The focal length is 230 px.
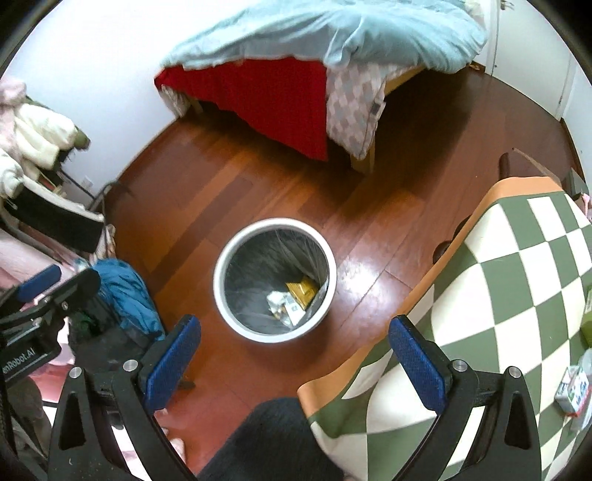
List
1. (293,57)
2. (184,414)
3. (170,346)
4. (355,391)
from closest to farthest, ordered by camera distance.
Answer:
1. (170,346)
2. (355,391)
3. (293,57)
4. (184,414)

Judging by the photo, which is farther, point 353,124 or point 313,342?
point 313,342

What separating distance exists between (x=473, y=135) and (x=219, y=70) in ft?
4.045

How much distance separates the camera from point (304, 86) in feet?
1.771

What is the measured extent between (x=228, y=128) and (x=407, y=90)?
110.5cm

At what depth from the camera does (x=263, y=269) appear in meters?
0.585

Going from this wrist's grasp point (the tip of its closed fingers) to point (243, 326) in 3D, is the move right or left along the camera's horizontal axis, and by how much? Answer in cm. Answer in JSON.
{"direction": "left", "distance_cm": 9.9}

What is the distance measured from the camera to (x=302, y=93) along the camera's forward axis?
57.0 cm

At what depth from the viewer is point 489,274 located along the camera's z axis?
18.9 centimetres

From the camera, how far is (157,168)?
3.974ft

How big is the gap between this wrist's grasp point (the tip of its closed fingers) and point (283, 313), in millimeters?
524

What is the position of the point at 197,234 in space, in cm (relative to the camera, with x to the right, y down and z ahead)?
(-40.3, -7.1, 88.7)

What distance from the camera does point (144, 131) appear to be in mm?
1245

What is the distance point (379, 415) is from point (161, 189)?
53.15 inches

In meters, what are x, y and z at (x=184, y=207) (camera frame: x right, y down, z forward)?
(-0.518, -0.206, 0.978)

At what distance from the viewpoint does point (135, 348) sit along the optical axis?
50.4cm

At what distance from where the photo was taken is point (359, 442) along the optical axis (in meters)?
0.157

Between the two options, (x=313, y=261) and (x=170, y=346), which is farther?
(x=313, y=261)

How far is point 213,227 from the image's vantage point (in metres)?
0.878

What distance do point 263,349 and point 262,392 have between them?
5.39 inches

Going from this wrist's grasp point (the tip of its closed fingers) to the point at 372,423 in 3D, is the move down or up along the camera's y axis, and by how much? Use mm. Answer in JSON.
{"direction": "down", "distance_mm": 130}

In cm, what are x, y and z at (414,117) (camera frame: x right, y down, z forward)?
(60.0, -67.2, 88.9)

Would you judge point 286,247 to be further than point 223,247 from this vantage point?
No

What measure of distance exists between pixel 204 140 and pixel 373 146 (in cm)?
100.5

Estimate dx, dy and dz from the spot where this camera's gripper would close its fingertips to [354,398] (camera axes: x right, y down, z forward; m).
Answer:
(0.067, 0.132, 0.087)

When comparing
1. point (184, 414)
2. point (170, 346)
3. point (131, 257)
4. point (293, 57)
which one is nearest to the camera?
point (170, 346)

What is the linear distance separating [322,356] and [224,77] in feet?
3.623
